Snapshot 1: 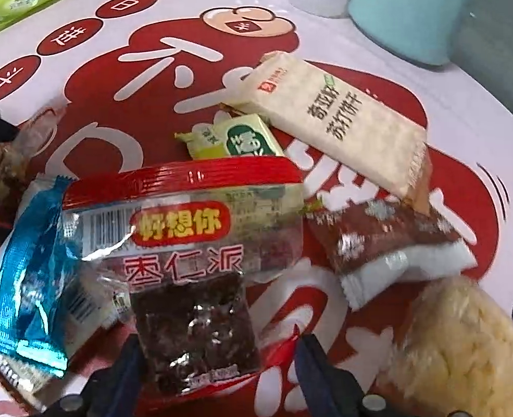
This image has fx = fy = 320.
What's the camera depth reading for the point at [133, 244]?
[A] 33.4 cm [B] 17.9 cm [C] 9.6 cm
[C] 9.6 cm
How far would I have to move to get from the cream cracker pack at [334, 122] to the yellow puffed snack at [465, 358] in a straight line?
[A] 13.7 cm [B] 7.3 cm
[A] 13.7 cm
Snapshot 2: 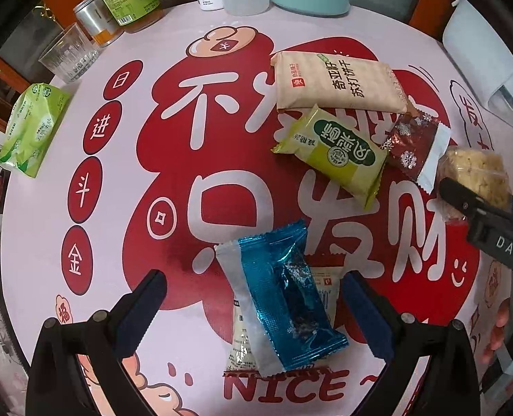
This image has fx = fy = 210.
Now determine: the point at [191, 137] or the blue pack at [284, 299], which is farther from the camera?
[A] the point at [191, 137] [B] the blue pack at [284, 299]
[A] the point at [191, 137]
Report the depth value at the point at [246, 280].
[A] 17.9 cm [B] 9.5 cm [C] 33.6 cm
[B] 9.5 cm
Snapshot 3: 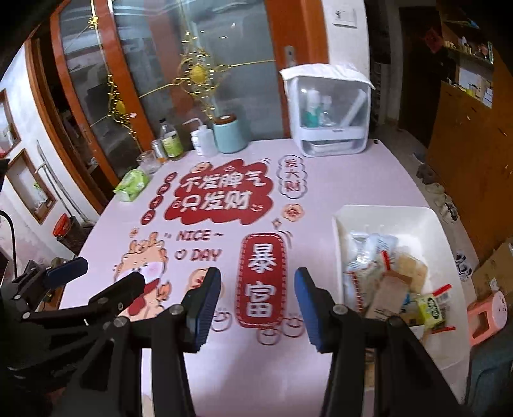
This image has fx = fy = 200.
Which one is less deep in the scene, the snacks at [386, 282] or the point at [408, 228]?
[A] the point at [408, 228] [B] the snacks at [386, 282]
[B] the snacks at [386, 282]
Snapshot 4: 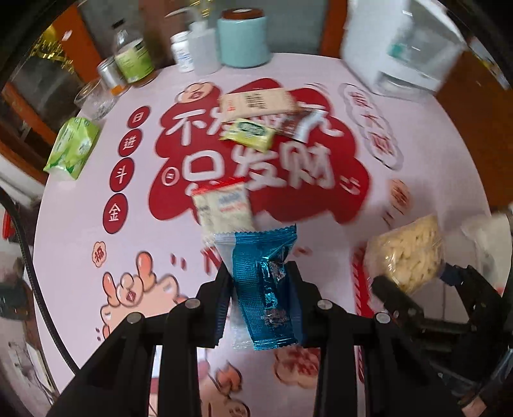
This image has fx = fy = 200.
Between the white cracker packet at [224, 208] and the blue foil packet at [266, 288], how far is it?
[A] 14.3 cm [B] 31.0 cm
[A] 14.3 cm
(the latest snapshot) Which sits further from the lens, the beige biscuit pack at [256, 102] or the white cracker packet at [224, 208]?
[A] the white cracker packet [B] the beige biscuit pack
[B] the beige biscuit pack
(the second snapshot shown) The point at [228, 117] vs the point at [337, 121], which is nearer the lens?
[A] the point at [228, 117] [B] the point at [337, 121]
[B] the point at [337, 121]
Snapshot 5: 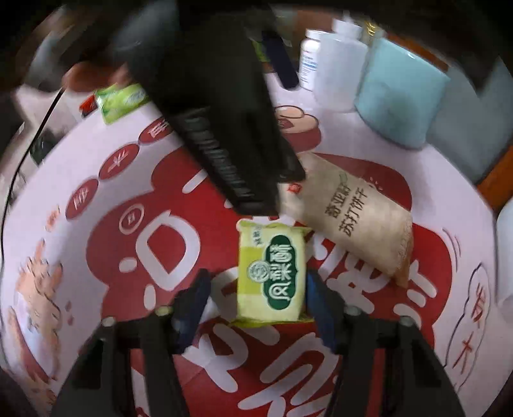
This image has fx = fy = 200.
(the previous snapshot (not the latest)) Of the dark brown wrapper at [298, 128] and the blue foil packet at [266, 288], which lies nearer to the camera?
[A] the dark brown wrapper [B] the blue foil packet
[B] the blue foil packet
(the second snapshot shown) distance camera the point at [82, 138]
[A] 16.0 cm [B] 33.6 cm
[A] 16.0 cm
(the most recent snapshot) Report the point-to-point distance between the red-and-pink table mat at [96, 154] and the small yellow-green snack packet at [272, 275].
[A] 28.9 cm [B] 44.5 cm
[A] 28.9 cm
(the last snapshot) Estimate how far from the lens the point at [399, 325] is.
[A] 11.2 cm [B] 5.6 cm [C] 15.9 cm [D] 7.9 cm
[B] 5.6 cm
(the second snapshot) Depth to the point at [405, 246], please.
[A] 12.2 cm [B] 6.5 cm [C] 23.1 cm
[A] 12.2 cm
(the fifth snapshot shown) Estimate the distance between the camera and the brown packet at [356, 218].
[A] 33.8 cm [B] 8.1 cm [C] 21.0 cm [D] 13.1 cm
[D] 13.1 cm
